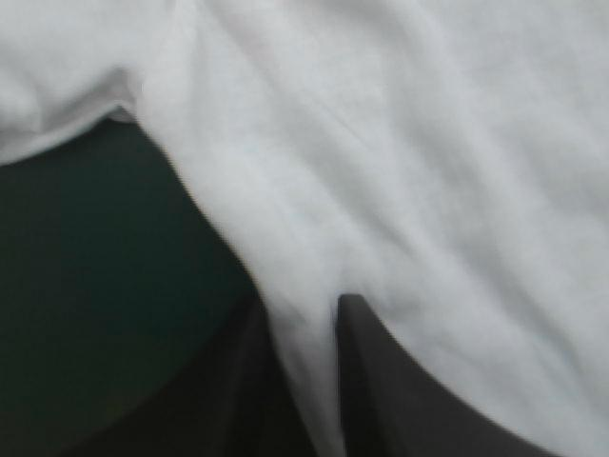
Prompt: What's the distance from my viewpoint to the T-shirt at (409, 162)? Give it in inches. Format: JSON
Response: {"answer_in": 4.6}

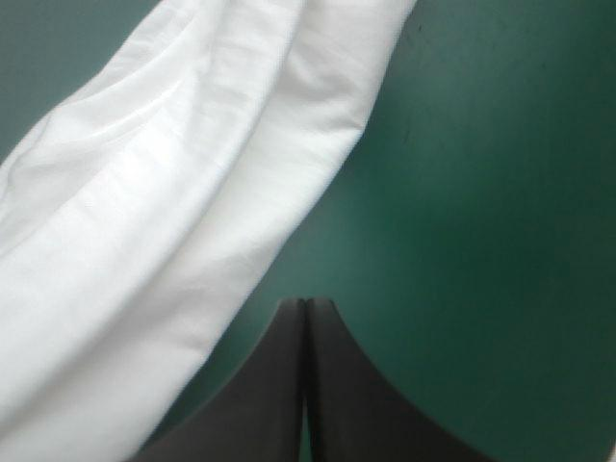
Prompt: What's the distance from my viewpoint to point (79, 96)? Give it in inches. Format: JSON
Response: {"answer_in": 10.2}

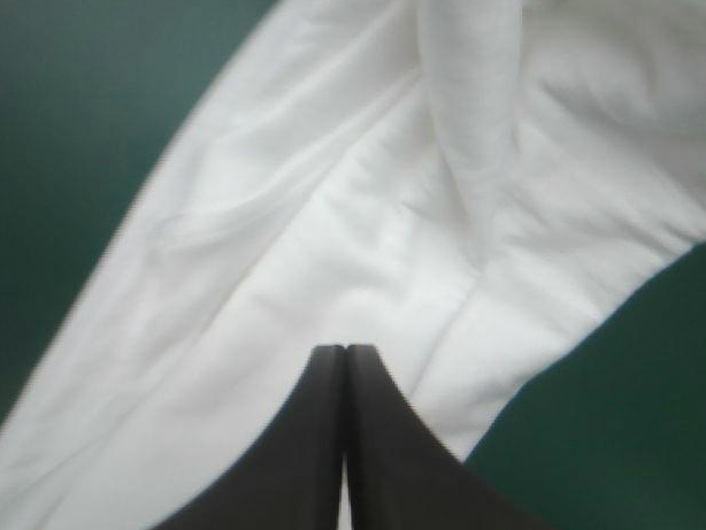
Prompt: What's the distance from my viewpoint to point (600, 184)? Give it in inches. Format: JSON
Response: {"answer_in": 8.0}

